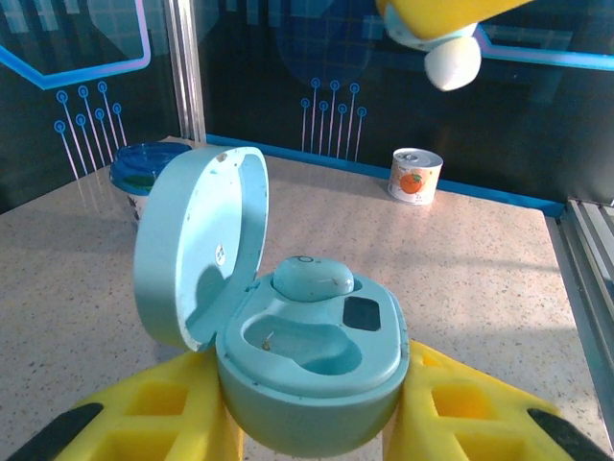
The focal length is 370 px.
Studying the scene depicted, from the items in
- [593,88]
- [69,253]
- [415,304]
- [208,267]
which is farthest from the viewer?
[593,88]

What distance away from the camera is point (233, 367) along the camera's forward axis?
66 millimetres

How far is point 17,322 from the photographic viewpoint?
347 mm

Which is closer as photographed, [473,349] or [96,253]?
[473,349]

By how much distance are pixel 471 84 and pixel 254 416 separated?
639 mm

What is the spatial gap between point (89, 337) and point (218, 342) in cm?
32.8

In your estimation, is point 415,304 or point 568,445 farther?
point 415,304

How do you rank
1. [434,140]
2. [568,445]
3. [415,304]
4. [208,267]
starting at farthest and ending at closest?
[434,140], [415,304], [208,267], [568,445]

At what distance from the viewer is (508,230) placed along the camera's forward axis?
20.55 inches

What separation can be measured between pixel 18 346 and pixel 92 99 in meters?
0.419

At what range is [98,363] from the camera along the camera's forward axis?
1.031ft

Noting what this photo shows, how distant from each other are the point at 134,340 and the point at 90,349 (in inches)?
1.43

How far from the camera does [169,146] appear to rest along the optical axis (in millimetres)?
435

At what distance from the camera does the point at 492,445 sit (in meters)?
0.055

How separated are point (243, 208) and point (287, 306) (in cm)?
3.5

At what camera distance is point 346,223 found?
1.703ft

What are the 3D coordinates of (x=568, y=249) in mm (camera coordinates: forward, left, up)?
(519, -367, -27)

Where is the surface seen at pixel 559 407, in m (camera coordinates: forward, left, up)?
(0.298, -0.204, -0.143)

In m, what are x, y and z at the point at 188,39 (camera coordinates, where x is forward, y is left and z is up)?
(0.705, 0.225, 0.361)

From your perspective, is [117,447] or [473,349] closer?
[117,447]

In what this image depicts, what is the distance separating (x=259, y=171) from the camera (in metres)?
0.100

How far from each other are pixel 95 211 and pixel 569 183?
2.386ft

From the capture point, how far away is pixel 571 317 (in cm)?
38.4
